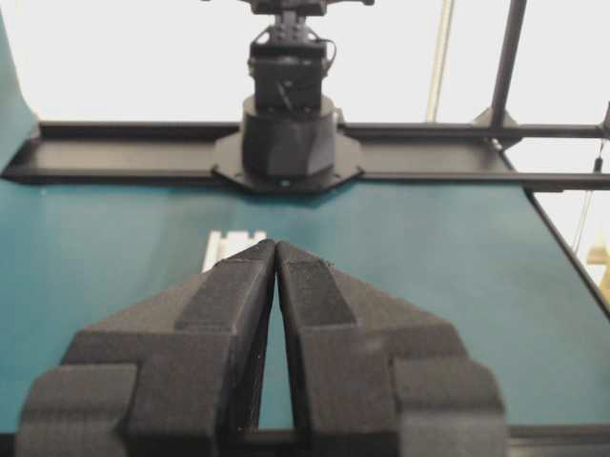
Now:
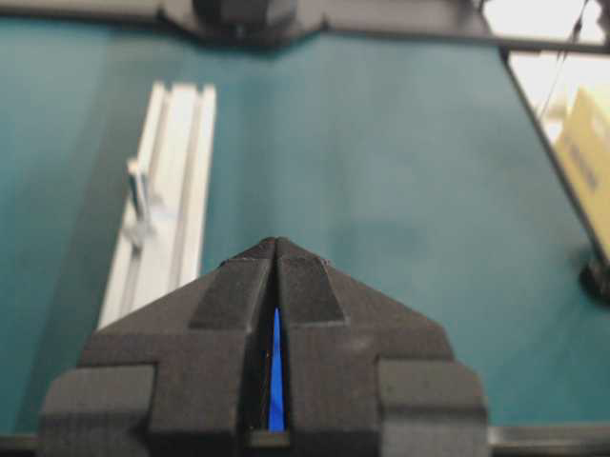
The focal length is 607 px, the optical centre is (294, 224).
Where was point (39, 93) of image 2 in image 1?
[108, 245]
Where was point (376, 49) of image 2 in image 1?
[408, 193]
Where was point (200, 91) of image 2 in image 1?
[251, 235]
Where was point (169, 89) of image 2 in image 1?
[224, 235]
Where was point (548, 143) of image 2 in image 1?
[582, 265]
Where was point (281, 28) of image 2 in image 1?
[321, 178]
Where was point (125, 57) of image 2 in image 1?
[183, 211]
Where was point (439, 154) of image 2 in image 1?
[477, 280]
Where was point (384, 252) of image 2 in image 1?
hidden
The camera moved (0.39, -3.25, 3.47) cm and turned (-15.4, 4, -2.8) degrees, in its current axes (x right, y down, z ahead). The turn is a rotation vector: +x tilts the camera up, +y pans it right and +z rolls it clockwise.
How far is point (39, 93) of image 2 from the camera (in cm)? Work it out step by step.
Same point in image 1: (108, 245)
Lens distortion: small
Corrected for the turn = (108, 245) rotated by (15.4, -4, 2.8) degrees = (57, 67)
Shift in y = 67 − 93 = -26 px
Pixels from centre = 67 − 224 = -157 px
Depth = (focal length × move down − pixels from centre × move ahead) ÷ shift = (607 × (-3.25) − (-157) × 3.47) ÷ (-26) = (-1972.75 − (-544.79)) ÷ (-26) = -1427.96 ÷ (-26) = 54.9 cm
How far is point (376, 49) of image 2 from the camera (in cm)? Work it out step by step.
Same point in image 1: (408, 193)
Lens distortion: small
Corrected for the turn = (408, 193) rotated by (15.4, -4, 2.8) degrees = (375, 29)
Shift in y = 29 − 49 = -20 px
Pixels from centre = 29 − 224 = -195 px
Depth = (focal length × move down − pixels from centre × move ahead) ÷ shift = (607 × (-3.25) − (-195) × 3.47) ÷ (-20) = (-1972.75 − (-676.65)) ÷ (-20) = -1296.1 ÷ (-20) = 64.8 cm
